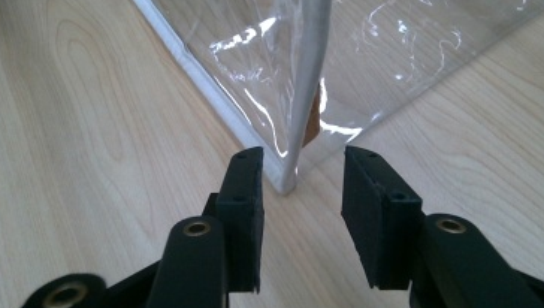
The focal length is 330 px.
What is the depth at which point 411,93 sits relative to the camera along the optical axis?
0.185m

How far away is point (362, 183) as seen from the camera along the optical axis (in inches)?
3.40

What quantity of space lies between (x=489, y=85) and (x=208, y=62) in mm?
168

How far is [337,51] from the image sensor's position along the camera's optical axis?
200mm

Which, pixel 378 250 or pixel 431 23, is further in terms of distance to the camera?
pixel 431 23

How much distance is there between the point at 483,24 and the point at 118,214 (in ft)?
0.800

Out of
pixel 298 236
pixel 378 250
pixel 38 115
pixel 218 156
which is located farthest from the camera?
pixel 38 115

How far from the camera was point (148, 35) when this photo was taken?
0.218 metres

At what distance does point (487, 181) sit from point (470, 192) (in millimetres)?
11

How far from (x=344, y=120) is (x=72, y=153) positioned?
156 mm

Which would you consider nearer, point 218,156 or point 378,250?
point 378,250

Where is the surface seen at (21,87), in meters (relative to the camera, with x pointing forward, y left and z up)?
(0.209, 0.161, 0.043)

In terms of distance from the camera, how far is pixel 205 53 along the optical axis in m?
0.208

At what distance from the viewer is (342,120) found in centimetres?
18.2

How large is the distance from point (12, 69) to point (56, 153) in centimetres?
7.8

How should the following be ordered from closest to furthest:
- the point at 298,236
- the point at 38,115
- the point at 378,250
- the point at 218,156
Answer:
the point at 378,250 < the point at 298,236 < the point at 218,156 < the point at 38,115

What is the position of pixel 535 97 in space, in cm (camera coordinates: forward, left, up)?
(17.8, -14.8, 3.1)

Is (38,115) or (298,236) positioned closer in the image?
(298,236)

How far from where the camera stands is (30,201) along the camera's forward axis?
177 mm

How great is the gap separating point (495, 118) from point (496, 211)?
5.3 centimetres

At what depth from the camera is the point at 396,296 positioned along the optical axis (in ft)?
0.475

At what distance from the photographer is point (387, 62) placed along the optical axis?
195 mm

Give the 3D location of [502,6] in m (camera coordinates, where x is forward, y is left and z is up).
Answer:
(0.206, -0.150, 0.096)
